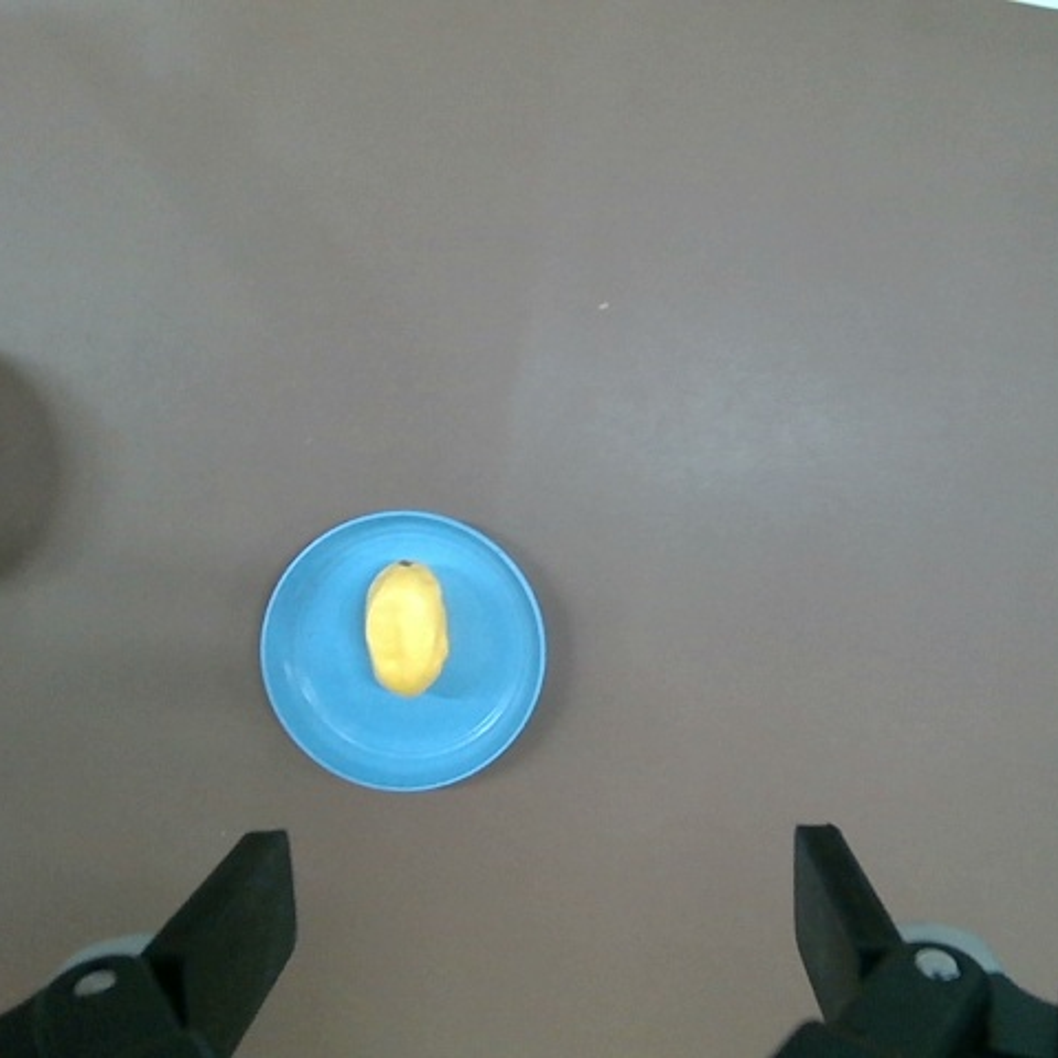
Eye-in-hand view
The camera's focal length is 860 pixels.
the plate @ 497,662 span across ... 19.8 centimeters
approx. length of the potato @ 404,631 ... 8.8 centimeters
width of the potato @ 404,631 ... 5.4 centimeters
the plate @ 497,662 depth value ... 61.3 centimeters
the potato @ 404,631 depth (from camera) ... 55.5 centimeters
